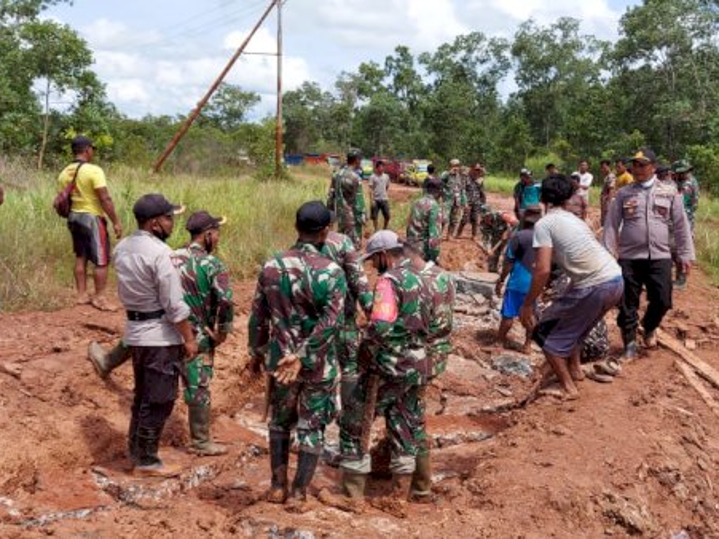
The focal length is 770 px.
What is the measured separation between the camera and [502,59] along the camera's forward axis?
49.5m

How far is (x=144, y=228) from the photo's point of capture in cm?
430

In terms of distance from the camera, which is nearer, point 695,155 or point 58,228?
point 58,228

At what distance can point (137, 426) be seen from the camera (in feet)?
15.0

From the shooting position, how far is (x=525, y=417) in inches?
218

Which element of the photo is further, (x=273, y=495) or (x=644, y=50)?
(x=644, y=50)

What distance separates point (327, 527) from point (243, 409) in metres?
2.66

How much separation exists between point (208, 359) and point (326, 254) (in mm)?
1285

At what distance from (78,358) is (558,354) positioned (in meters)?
3.56

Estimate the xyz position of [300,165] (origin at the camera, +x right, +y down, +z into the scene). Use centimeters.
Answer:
(-344, -615, 4555)

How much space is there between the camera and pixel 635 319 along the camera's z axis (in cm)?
640

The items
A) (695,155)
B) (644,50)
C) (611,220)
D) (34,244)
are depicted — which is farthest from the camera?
(644,50)

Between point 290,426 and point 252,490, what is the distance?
71cm

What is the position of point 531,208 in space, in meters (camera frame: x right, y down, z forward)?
(1.57, -0.56, 6.91)

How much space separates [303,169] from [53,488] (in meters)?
35.7

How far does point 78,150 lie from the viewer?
6.62m

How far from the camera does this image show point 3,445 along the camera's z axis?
15.1 feet

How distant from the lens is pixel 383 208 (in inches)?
513

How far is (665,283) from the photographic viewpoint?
6.13m

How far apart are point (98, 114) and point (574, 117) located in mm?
23513

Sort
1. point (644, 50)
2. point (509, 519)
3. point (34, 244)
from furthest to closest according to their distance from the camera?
point (644, 50) → point (34, 244) → point (509, 519)

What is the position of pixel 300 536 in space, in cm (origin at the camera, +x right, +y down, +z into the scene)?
(-28, 129, 374)

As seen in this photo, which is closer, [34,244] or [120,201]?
[34,244]
